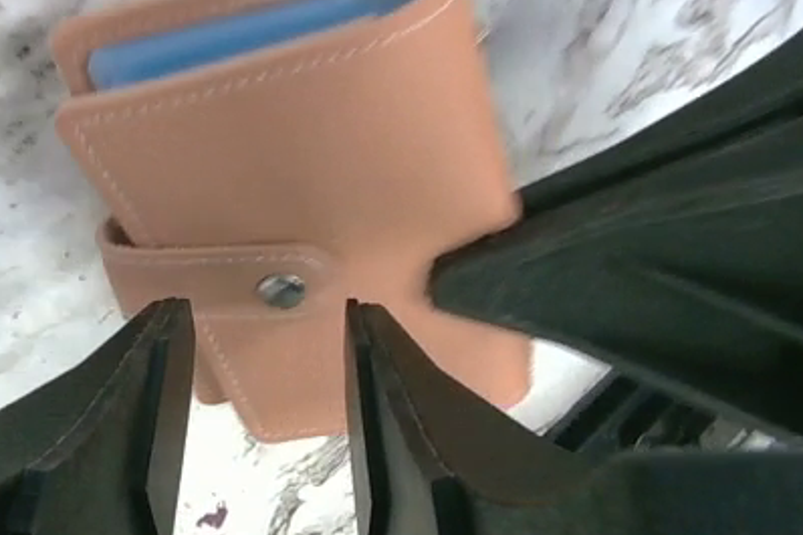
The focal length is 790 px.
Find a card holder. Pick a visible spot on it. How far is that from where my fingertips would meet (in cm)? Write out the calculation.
Where the fingertips would meet: pixel (267, 320), depth: about 14.9 cm
Card holder: pixel (303, 148), depth: about 14.3 cm
Forward = object depth - fingertip depth = 14.3 - 14.9 = -0.6 cm
Right of the fingertips: about 0.7 cm
Down from the fingertips: about -3.2 cm
Total distance = sqrt(forward^2 + right^2 + down^2) = sqrt((-0.6)^2 + 0.7^2 + (-3.2)^2) = 3.3 cm
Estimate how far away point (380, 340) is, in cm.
11.8
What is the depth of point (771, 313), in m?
0.148
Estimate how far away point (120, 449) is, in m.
0.092
